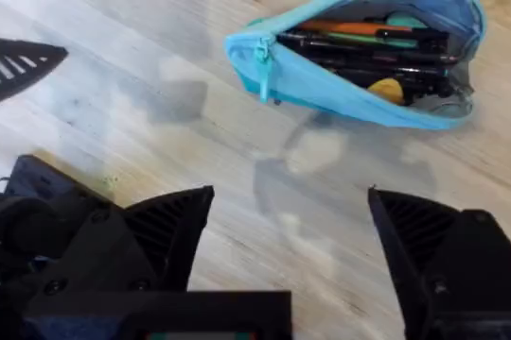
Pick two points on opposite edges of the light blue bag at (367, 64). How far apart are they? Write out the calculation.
Physical span ~ 21.9 cm
Edge pixels: (233, 64), (466, 64)
Span in pixels = 466 - 233 = 233 px
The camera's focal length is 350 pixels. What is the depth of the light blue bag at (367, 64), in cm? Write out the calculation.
Distance from the camera = focal length * physical span / span in pixels = 350 * 21.9 / 233 = 32.9 cm
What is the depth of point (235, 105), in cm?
39.0
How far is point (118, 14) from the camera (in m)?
0.395
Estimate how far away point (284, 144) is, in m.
0.388
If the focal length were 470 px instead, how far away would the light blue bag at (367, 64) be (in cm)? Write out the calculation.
Distance from the camera = focal length * physical span / span in pixels = 470 * 21.9 / 233 = 44.2 cm
